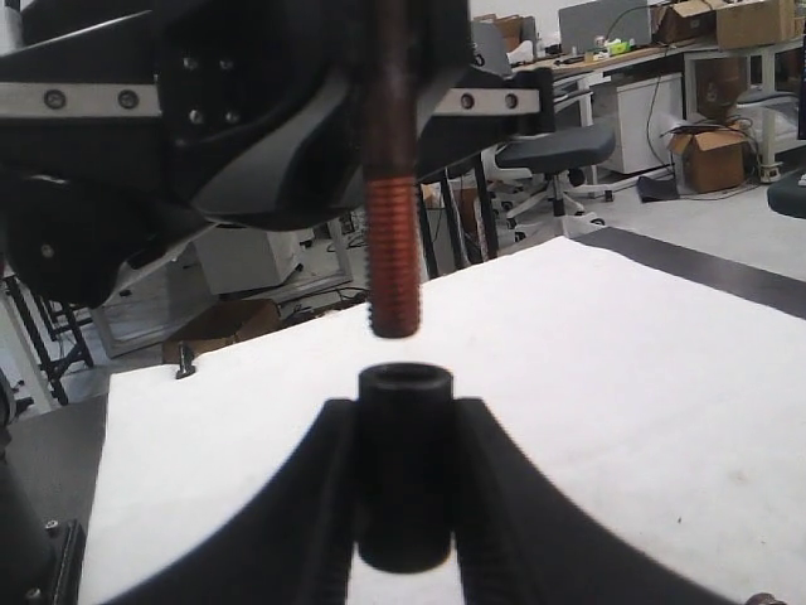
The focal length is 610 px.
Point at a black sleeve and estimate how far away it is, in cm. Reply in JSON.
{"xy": [406, 422], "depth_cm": 10.5}
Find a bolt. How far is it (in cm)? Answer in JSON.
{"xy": [393, 241], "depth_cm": 10.3}
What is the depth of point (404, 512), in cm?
10.5
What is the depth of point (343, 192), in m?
0.15
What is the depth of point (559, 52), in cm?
393.3
